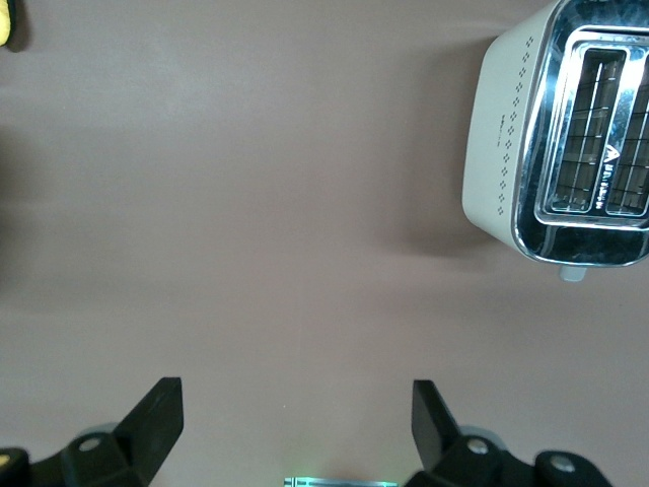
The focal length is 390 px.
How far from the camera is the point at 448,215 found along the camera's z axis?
1.796 ft

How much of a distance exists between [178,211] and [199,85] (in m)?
0.171

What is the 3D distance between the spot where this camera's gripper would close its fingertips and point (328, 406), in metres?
0.505

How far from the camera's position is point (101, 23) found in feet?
1.610

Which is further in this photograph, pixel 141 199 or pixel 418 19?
pixel 141 199

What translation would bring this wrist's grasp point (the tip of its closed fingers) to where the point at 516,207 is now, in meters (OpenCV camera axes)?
(0.191, -0.095, 0.207)

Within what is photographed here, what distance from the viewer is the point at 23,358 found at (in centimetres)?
61.2

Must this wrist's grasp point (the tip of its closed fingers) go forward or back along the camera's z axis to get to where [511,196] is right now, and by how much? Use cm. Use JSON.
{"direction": "forward", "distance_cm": 21.1}

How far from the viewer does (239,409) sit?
63.1cm

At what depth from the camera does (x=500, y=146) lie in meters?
0.404

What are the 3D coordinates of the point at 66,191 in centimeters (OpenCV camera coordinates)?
(-36.5, -7.5, 54.5)

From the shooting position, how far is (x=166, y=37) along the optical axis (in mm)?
494

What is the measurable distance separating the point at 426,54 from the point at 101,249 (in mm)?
521

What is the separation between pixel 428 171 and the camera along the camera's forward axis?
533 millimetres

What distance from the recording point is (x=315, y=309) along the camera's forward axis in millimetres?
586

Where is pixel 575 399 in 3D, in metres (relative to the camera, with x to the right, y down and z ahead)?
(0.396, 0.246, 0.620)

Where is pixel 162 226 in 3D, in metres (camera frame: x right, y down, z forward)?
(-0.234, -0.026, 0.556)

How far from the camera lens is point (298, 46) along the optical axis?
0.495 meters

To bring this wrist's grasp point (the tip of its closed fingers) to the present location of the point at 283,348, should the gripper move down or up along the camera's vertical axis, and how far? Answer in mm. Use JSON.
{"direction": "down", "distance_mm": 99}

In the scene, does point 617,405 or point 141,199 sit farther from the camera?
point 617,405

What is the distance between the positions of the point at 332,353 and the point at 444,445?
505 millimetres

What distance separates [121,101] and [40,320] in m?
0.356

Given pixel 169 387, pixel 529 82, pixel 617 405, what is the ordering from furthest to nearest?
pixel 617 405
pixel 529 82
pixel 169 387

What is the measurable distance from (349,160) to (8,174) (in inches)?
18.59

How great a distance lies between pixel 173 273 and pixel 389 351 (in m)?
0.344

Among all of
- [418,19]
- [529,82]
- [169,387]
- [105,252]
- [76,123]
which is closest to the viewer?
[169,387]
